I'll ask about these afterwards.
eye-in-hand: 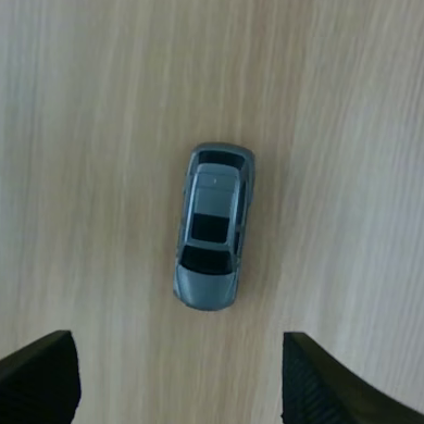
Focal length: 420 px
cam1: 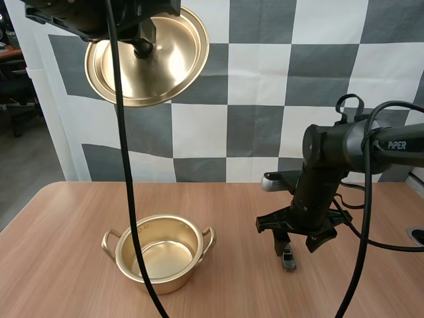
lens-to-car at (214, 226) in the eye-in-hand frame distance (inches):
6.4
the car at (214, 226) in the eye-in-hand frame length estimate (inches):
2.6
